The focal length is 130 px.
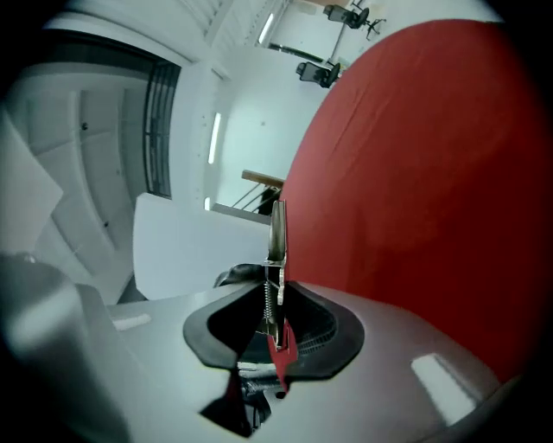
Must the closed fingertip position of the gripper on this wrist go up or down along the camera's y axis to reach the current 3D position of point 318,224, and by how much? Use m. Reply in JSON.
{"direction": "up", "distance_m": 0.040}

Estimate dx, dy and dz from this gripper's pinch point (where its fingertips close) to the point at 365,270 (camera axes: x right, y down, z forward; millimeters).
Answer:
(120, 13, 37)

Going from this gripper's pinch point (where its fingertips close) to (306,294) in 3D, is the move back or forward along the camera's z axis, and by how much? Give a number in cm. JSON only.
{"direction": "back", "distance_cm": 4.3}

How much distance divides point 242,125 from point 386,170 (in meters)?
3.579

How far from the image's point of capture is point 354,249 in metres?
0.173

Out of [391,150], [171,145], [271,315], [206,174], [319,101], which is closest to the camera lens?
[271,315]

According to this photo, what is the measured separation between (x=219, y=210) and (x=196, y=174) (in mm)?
2456

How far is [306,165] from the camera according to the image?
1.663 ft

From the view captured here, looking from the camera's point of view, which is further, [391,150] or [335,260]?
[335,260]

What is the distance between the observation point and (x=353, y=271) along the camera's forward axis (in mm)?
162

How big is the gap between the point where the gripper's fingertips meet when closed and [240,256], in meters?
1.139

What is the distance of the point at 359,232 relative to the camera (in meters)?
0.173

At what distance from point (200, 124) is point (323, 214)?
10.501ft

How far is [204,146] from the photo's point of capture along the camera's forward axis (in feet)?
8.880

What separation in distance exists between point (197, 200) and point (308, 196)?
383.2 cm

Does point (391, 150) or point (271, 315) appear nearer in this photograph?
point (271, 315)

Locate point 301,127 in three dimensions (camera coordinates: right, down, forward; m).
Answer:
(0.582, -2.253, 2.813)

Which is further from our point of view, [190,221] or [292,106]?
[292,106]

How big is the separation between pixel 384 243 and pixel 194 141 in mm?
3166

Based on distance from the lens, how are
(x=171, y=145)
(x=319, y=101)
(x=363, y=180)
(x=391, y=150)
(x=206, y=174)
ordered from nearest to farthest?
(x=391, y=150), (x=363, y=180), (x=171, y=145), (x=319, y=101), (x=206, y=174)

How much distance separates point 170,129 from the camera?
5.583ft

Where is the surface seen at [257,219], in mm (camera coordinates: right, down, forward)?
(-183, 3, 1206)

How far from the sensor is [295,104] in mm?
2479

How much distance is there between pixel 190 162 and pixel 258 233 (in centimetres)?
239.9

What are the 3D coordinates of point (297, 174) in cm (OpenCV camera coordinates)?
(9.7, -21.5, 60.7)

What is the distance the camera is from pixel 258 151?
3.169 meters

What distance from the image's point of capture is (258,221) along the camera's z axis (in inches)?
46.52
